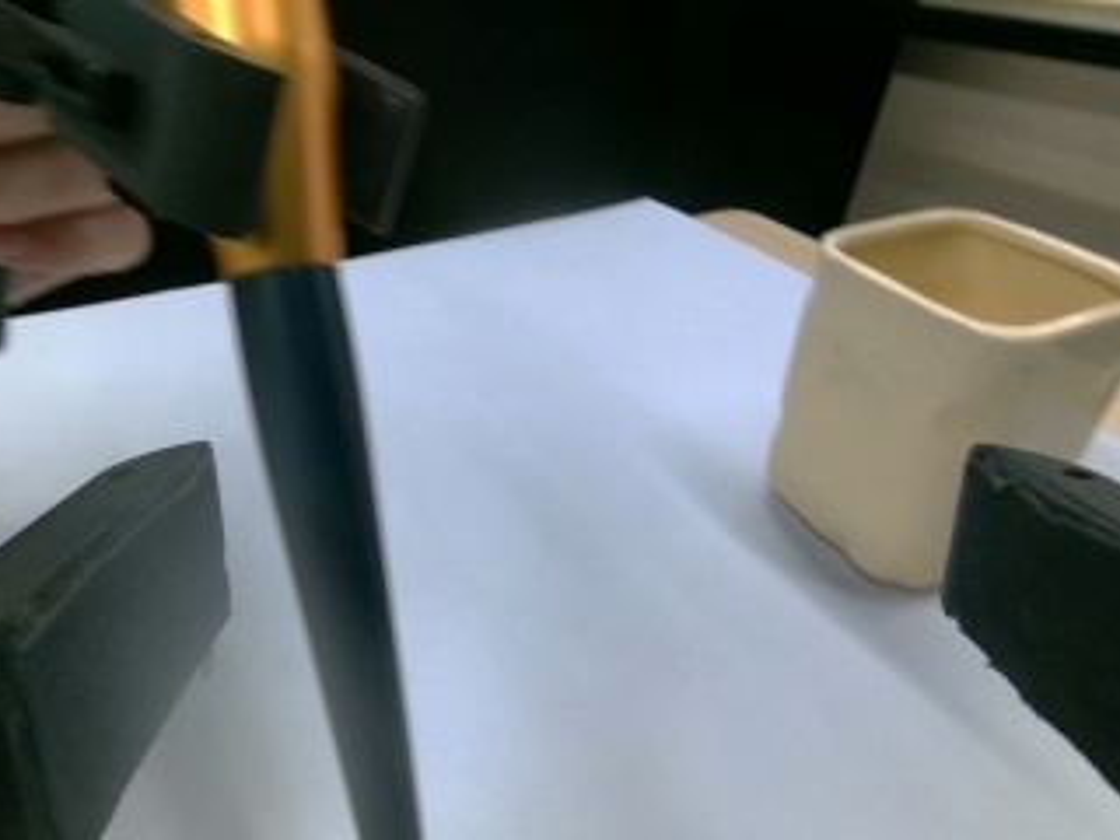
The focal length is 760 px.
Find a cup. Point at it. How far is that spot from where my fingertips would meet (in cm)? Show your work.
Where the fingertips would meet: at (576, 463), depth ≈ 11.2 cm
Cup: at (974, 323), depth ≈ 21.1 cm
Forward = object depth − fingertip depth = 21.1 − 11.2 = 9.9 cm
Right of the fingertips ≈ 11.9 cm
Down from the fingertips ≈ -3.3 cm
Total distance = √(forward² + right² + down²) = √(9.9² + 11.9² + (-3.3)²) = 15.8 cm
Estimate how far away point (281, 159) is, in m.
0.103
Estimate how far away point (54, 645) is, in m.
0.060
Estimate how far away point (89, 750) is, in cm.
6.5
